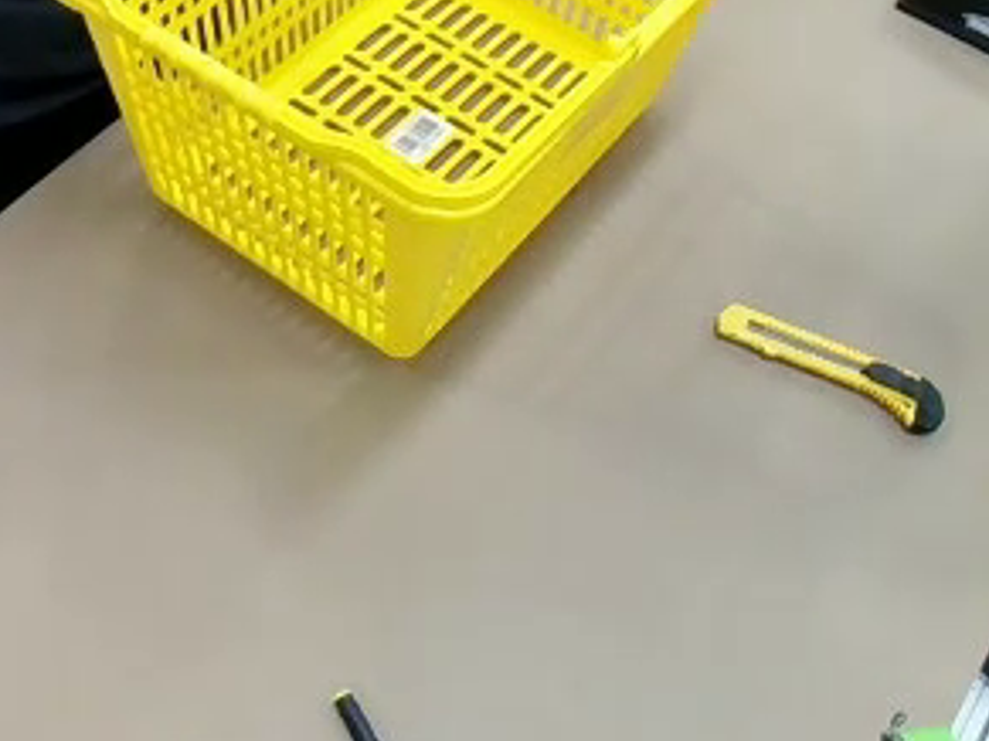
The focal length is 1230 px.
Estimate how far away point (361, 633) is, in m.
0.588
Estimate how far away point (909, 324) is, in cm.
73.2
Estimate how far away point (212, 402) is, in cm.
63.9
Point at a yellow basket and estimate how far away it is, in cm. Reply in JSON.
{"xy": [385, 5], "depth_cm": 79.1}
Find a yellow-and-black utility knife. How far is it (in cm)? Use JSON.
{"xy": [898, 392], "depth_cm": 69.1}
